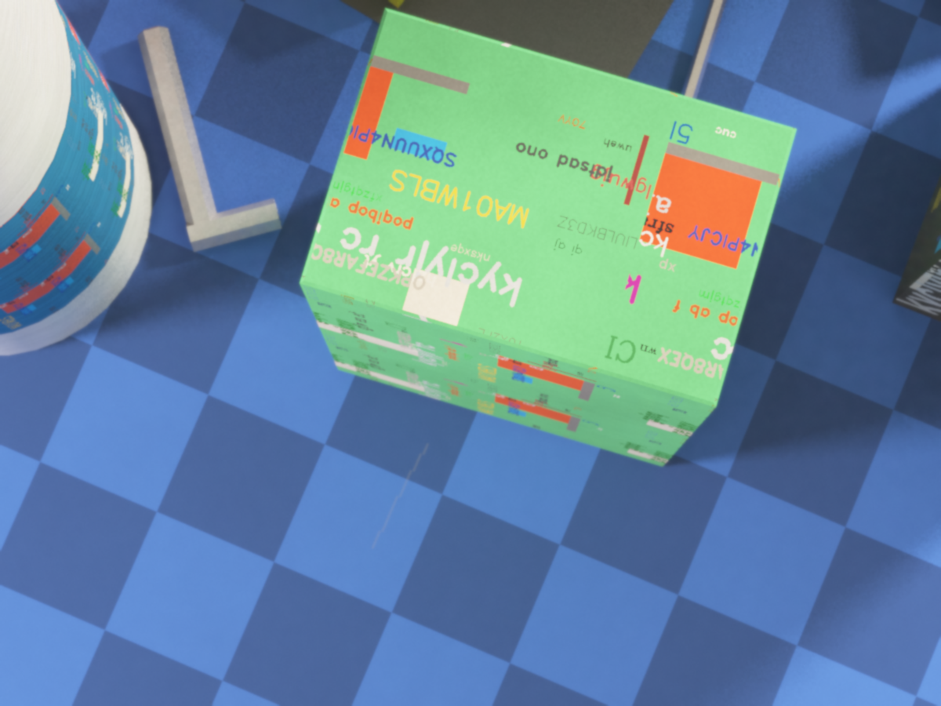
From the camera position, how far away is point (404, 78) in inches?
23.56

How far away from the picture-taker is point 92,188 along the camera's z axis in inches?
26.22

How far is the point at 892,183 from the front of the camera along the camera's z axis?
0.768 m

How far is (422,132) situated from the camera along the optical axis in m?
0.597

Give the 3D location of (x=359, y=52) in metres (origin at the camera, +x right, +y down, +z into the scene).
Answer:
(-0.031, -0.085, 0.773)

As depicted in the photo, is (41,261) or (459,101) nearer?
(459,101)

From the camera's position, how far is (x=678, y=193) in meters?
0.595

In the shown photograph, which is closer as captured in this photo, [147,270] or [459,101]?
[459,101]

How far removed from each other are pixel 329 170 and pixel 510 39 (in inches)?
2.48

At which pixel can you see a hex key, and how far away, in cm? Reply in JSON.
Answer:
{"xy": [190, 157], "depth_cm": 76.1}

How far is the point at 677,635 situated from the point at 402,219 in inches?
8.04

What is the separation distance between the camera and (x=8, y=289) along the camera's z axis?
2.192 feet

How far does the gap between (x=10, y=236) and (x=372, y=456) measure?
0.166 metres

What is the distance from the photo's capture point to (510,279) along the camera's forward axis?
0.593m

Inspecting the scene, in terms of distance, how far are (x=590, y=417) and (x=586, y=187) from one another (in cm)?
10.6

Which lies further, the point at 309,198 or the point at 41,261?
the point at 309,198

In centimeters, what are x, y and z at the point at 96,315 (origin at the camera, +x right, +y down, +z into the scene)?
(-10.4, -1.0, 76.2)

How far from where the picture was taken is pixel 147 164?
0.766 meters
